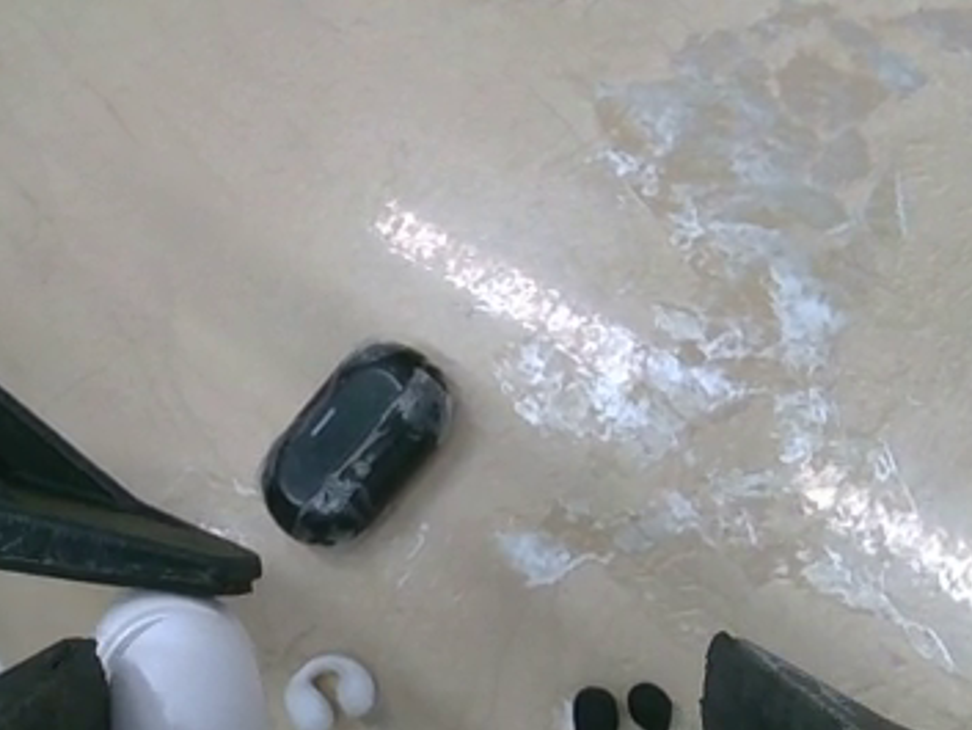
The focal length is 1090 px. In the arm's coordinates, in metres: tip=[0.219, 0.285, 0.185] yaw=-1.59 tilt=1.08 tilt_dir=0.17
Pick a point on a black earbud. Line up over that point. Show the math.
Black earbud: pixel (593, 709)
Spot straight below the gripper: (605, 688)
Gap right in the image ≈ -0.004 m
Gap up in the image ≈ -0.005 m
Image right, in the arm's axes = (cos(yaw), sin(yaw)) = (cos(-1.59), sin(-1.59)) = (-0.019, -1.000)
Image up, in the arm's axes = (-sin(yaw), cos(yaw)) = (1.000, -0.019)
Move = gap right * image right + gap up * image up = -0.004 * (-0.019, -1.000) + (-0.005) * (1.000, -0.019) = (-0.005, 0.004) m
Target = tip + move = (0.219, 0.285) + (-0.005, 0.004) = (0.214, 0.289) m
Length of the move = sqrt((-0.005)^2 + 0.004^2) = 0.006 m
Lined up before moving (within 0.02 m)? 0.006 < 0.02, so yes
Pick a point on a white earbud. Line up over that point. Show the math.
White earbud: pixel (312, 714)
Spot straight below the gripper: (605, 688)
Gap right in the image ≈ -0.087 m
Gap up in the image ≈ -0.007 m
Image right, in the arm's axes = (cos(yaw), sin(yaw)) = (cos(-1.59), sin(-1.59)) = (-0.019, -1.000)
Image up, in the arm's axes = (-sin(yaw), cos(yaw)) = (1.000, -0.019)
Move = gap right * image right + gap up * image up = -0.087 * (-0.019, -1.000) + (-0.007) * (1.000, -0.019) = (-0.005, 0.087) m
Target = tip + move = (0.219, 0.285) + (-0.005, 0.087) = (0.214, 0.372) m
Length of the move = sqrt((-0.005)^2 + 0.087^2) = 0.087 m
Lined up before moving (within 0.02 m)? 0.087 >= 0.02, so no
